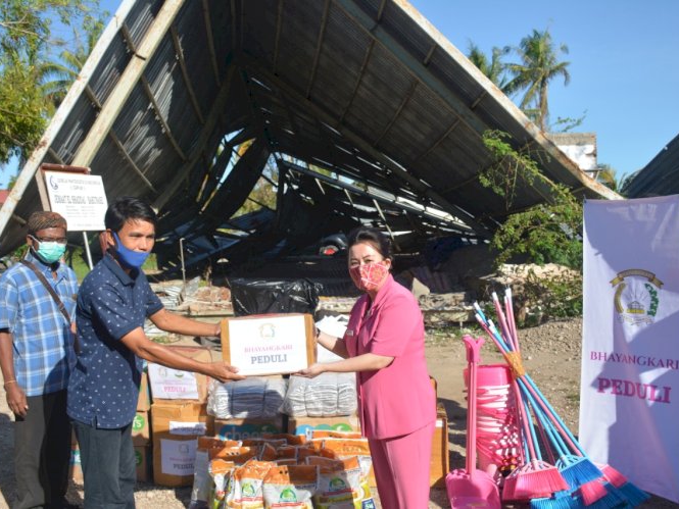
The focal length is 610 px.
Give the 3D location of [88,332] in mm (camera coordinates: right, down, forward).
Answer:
(-1202, 371, 2901)

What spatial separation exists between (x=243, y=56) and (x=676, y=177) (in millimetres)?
7889

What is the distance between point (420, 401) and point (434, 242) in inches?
543

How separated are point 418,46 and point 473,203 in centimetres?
470

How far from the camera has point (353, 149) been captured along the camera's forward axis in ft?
43.7

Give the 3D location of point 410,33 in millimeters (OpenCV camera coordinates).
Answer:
(947, -2936, 8060)

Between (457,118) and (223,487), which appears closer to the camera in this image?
(223,487)

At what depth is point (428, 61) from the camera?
839 centimetres

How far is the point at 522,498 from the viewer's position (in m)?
3.77

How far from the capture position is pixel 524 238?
10.2 metres

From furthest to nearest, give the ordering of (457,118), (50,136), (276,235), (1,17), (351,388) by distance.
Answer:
(276,235) > (1,17) > (457,118) > (50,136) > (351,388)

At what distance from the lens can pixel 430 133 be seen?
1011cm

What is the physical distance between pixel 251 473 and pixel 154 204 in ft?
30.4

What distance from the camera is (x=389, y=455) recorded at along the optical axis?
9.16 ft

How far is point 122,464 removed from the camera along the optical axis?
3.14 m

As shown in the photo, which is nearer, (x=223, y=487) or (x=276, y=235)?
(x=223, y=487)

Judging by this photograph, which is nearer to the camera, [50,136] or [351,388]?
[351,388]

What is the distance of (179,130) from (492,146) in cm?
556

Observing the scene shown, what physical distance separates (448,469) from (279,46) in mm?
8073

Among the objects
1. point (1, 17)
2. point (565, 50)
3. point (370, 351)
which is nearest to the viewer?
point (370, 351)

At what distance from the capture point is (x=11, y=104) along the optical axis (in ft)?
39.0

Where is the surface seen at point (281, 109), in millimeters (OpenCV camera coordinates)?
(-1294, -3224, 13508)

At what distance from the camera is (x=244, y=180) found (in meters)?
16.8
